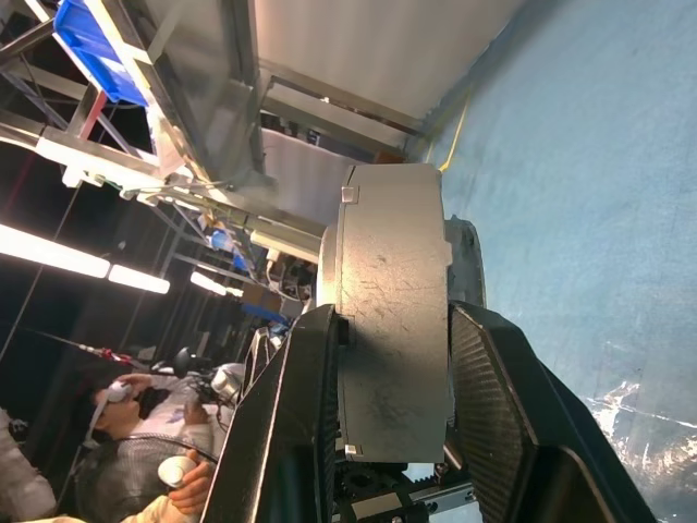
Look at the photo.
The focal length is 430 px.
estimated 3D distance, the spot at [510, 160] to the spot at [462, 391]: 40 cm.
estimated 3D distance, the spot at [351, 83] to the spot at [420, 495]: 86 cm.
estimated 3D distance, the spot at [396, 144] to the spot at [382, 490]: 93 cm.
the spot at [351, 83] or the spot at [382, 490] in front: The spot at [382, 490].
